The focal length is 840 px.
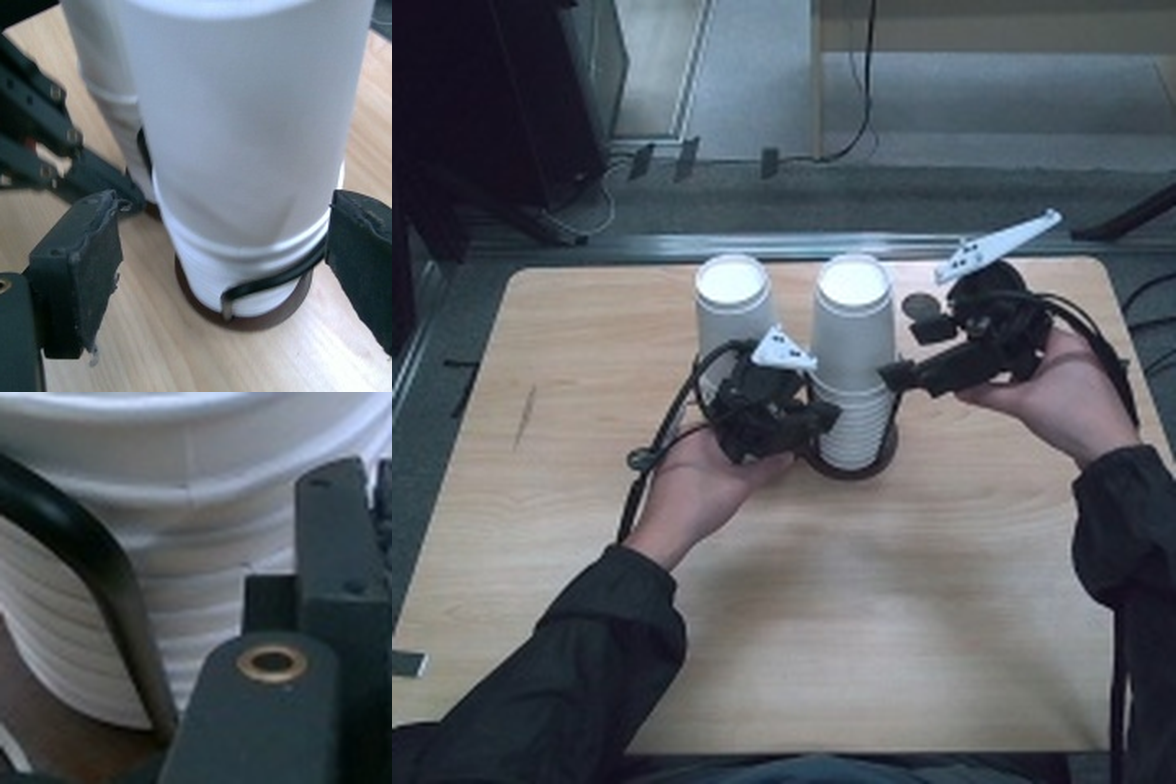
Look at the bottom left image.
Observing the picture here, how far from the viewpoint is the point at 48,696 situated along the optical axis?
0.213 metres

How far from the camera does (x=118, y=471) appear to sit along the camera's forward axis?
0.344 ft

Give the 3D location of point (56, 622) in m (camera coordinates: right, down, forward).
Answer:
(-0.025, 0.006, 0.158)

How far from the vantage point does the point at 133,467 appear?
10.4 cm

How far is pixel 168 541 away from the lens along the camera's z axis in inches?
4.67

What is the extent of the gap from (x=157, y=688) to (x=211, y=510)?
0.052 metres

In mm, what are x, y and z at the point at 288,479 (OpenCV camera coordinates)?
(11, -13, 101)

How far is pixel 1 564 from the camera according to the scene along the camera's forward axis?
14.3 cm

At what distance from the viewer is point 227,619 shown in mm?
143

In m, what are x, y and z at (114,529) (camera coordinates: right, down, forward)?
(-0.011, -0.008, 0.114)

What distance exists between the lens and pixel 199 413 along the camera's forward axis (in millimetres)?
95

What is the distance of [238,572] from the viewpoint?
0.126 meters

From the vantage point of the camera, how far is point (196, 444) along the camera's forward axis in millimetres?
101
